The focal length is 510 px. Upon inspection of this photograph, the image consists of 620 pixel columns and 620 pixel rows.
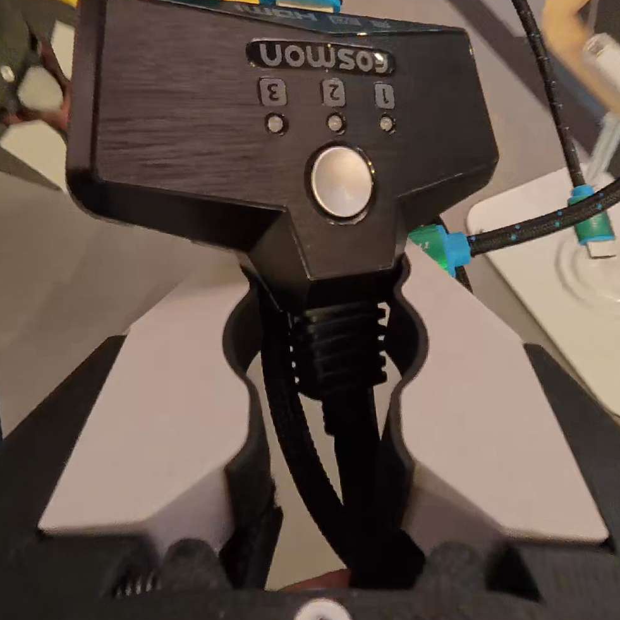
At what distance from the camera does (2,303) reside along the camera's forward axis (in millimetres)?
411

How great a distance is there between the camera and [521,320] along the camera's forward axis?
424 millimetres

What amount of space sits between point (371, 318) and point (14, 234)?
425mm

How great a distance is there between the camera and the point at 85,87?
0.278 ft

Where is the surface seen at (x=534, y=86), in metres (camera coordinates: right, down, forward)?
(0.256, -0.256, 0.556)

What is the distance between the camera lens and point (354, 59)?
0.101m

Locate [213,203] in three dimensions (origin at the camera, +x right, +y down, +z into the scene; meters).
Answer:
(-0.017, -0.020, 0.093)

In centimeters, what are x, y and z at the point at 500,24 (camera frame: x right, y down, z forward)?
(23.7, -35.7, 60.5)

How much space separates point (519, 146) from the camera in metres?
0.513

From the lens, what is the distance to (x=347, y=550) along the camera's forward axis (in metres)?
0.112

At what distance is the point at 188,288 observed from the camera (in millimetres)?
106

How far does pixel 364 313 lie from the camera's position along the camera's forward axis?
0.373 ft

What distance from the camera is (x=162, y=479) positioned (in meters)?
0.070
